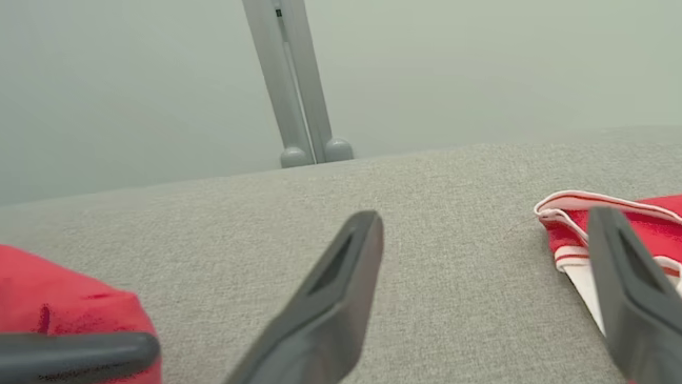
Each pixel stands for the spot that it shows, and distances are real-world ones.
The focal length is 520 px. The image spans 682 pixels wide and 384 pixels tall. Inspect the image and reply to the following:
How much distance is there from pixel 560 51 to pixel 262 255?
21.91 inches

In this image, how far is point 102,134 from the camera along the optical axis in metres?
0.777

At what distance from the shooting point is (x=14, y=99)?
0.752 metres

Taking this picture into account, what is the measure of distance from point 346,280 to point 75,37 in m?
0.726

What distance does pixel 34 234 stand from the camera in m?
0.428

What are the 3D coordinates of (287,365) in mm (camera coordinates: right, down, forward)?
(-7, 25, 78)

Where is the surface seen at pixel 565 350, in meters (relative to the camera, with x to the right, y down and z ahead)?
(0.106, 0.077, 0.232)

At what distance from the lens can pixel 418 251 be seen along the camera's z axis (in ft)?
1.037

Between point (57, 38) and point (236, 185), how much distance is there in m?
0.413

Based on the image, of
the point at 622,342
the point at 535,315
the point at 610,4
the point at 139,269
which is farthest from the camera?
the point at 610,4

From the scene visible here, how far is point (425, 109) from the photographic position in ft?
2.467

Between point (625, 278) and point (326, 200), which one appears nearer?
point (625, 278)

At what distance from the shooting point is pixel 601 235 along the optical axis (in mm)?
93

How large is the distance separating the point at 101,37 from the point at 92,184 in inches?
8.37

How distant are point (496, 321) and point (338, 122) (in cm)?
54.4

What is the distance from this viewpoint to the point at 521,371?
22.8 cm

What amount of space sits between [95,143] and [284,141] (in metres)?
0.245

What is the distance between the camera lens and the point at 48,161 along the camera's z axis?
796 mm

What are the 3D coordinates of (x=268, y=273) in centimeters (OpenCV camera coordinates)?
(-4.0, 4.8, 32.3)

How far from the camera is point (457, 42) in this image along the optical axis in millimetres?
699

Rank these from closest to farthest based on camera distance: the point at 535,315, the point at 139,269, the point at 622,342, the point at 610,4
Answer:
1. the point at 622,342
2. the point at 535,315
3. the point at 139,269
4. the point at 610,4

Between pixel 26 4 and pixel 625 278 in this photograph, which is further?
pixel 26 4

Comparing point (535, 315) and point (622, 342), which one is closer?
point (622, 342)
